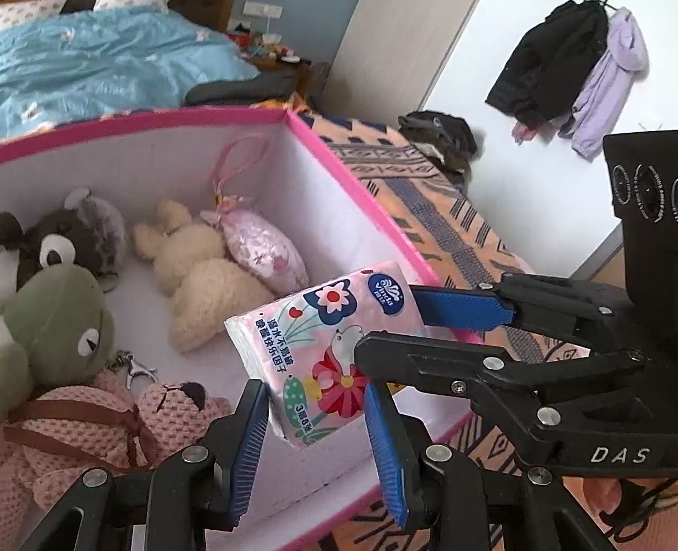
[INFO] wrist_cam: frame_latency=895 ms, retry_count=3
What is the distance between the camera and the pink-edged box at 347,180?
About 20.9 centimeters.
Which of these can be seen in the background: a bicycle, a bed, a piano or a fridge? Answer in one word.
Bed
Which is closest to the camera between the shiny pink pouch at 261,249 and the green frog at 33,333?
The green frog.
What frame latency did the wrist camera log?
The logged frame latency was 895 ms.
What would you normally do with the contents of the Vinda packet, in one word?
Wiping
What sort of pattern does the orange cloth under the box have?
It has dark geometric shapes and stripes on an orange background.
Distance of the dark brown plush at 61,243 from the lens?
About 15.4 centimeters.
